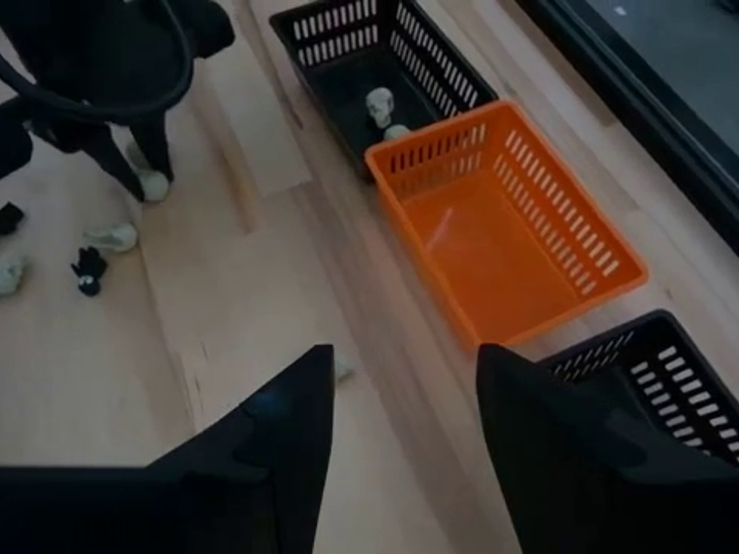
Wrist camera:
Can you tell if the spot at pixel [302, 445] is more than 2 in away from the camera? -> Yes
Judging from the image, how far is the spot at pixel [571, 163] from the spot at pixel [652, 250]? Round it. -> 3 in
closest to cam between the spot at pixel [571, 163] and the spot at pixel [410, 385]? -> The spot at pixel [410, 385]
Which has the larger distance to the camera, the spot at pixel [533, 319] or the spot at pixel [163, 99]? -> The spot at pixel [533, 319]
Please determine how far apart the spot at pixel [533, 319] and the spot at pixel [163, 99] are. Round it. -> 10 in
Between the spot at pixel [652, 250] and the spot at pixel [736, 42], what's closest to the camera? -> The spot at pixel [652, 250]
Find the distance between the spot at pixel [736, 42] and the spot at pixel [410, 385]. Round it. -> 80 in
